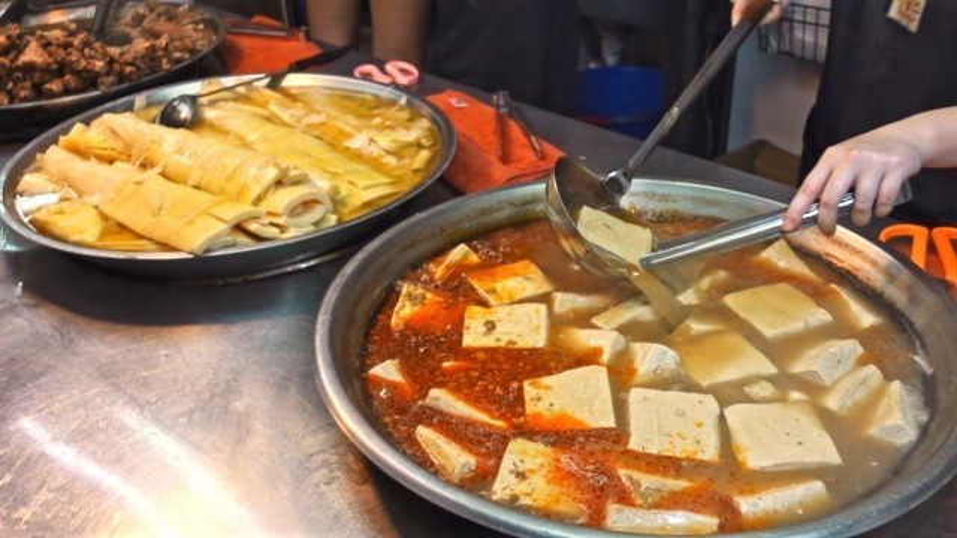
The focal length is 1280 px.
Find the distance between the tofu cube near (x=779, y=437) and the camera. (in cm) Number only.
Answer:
96.0
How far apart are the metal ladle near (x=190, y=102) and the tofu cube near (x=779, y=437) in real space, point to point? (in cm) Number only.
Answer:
84.1
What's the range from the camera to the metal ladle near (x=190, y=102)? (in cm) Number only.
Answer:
149.5
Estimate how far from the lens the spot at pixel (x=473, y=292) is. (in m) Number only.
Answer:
1.149
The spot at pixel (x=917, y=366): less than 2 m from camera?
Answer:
Yep.
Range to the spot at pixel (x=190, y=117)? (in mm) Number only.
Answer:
1487
